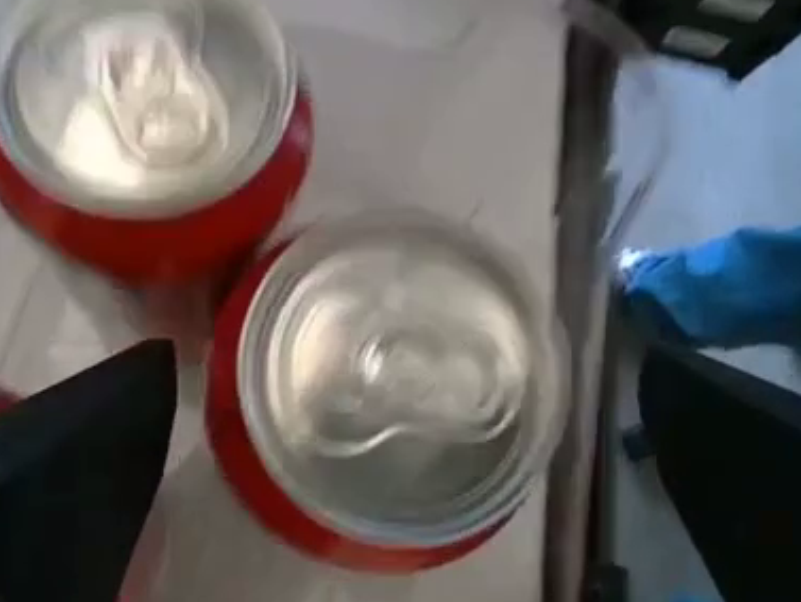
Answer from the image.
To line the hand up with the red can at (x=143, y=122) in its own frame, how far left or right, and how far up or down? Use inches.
left by 1.6 inches / up by 1.4 inches

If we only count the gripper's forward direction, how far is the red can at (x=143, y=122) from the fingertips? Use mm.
23 millimetres

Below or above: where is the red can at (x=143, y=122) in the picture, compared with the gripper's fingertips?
above

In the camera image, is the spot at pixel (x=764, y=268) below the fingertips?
no

